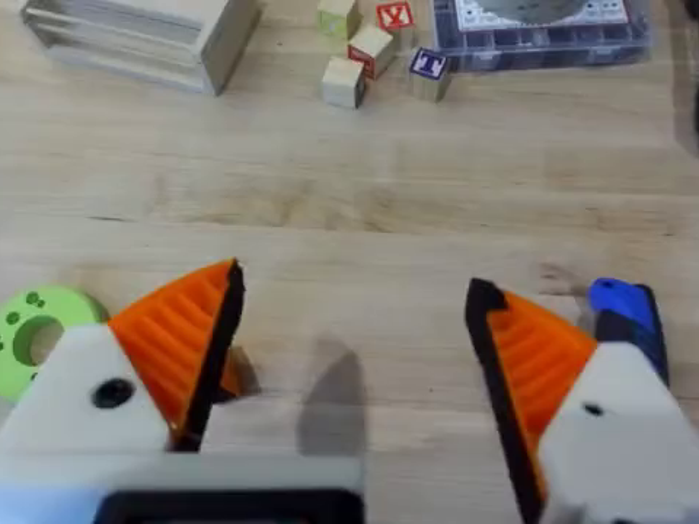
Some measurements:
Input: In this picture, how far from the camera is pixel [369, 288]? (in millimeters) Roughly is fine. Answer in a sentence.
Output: Seen from the camera, pixel [369, 288] lies at a depth of 416 millimetres.
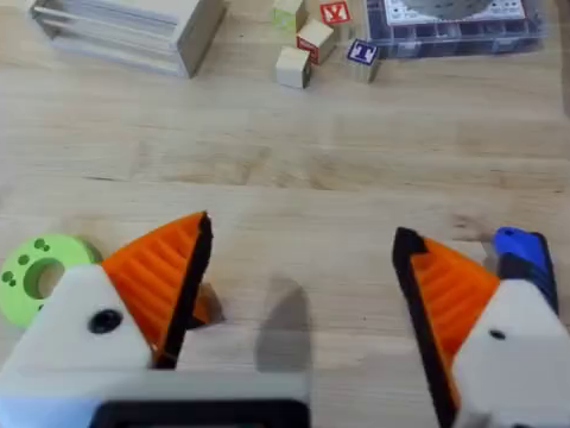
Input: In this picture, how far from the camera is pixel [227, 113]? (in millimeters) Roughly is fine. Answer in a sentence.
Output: Seen from the camera, pixel [227, 113] lies at a depth of 472 millimetres.
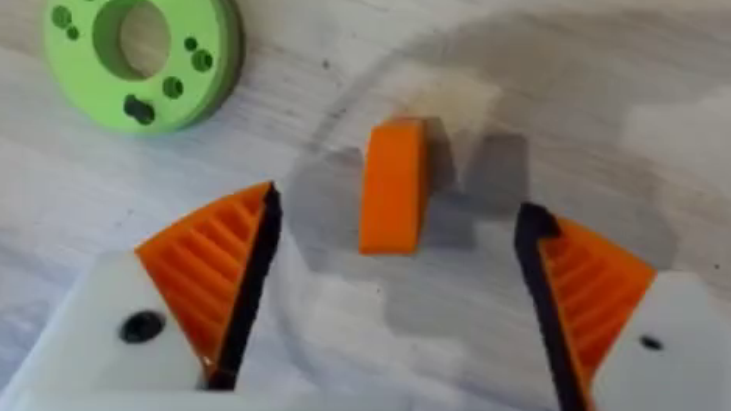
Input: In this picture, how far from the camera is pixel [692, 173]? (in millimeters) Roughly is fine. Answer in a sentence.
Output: Seen from the camera, pixel [692, 173] lies at a depth of 252 millimetres.
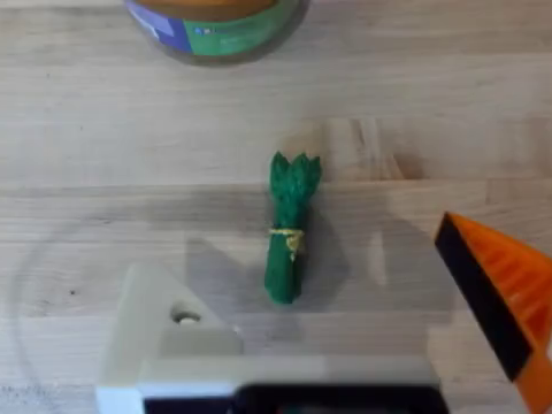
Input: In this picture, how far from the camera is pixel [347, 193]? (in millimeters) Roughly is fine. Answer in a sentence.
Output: Seen from the camera, pixel [347, 193] lies at a depth of 301 millimetres.
